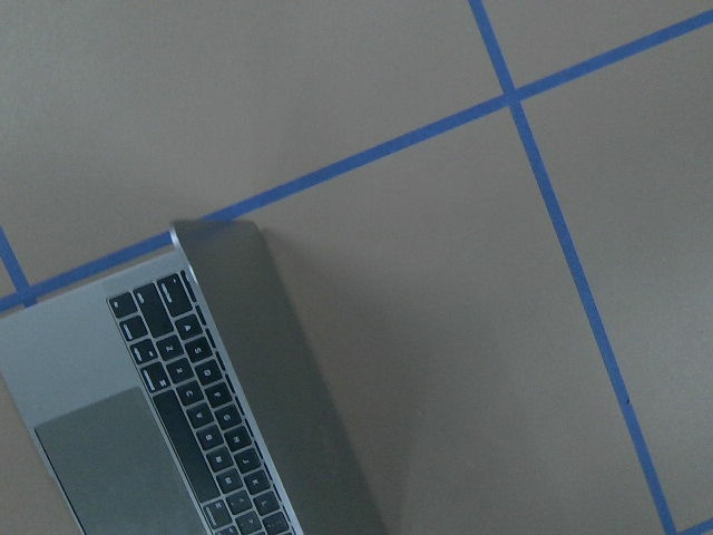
Quick one: depth of pixel <400, 152>? -> 40.1 centimetres
From this vantage point, how far off is pixel <30, 427>? -> 39.5 centimetres
What distance is there between pixel <430, 460> and pixel <508, 148>? -> 25.8 centimetres
Can you tell if pixel <636, 216> is more than 30 centimetres away from the camera? -> yes
From where this photo was taken, how far away is pixel <430, 460>? -> 42.2 centimetres
the camera and pixel <367, 226> more than 30 centimetres apart? -> yes
